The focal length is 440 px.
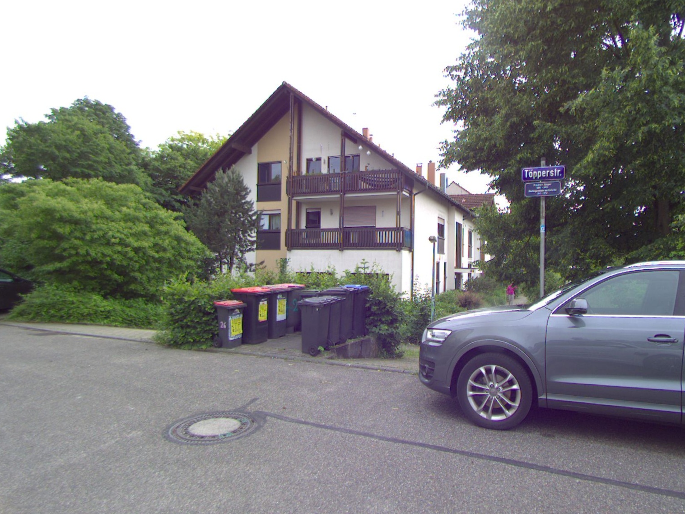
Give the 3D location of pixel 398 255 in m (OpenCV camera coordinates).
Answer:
(2.78, -0.05, 21.70)

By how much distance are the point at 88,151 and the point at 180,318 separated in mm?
25164

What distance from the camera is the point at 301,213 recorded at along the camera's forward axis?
25705 millimetres

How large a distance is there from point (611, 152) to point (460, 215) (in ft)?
89.0

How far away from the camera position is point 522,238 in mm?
12387

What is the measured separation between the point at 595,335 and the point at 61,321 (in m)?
13.0

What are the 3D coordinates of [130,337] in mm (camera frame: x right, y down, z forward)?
(-4368, 1599, 9558)

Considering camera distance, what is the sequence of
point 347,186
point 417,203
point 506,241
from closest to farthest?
point 506,241 → point 347,186 → point 417,203

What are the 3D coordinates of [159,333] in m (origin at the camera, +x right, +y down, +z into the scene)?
(-3.68, 1.50, 9.29)

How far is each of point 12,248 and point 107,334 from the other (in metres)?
9.60

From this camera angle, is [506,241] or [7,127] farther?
[7,127]

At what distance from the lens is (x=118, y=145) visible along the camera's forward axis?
34172mm

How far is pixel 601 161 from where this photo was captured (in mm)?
6323

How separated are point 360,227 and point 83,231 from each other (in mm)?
12326

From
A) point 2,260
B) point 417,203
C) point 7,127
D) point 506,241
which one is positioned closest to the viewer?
point 506,241

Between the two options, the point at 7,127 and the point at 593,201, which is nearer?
the point at 593,201

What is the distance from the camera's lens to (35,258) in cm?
1429

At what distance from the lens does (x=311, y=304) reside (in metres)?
7.75

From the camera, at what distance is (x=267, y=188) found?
26.8 m

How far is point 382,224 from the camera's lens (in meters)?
22.0

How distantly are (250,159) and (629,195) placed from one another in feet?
76.2

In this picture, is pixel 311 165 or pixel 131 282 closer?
pixel 131 282

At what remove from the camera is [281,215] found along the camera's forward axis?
26.3 meters
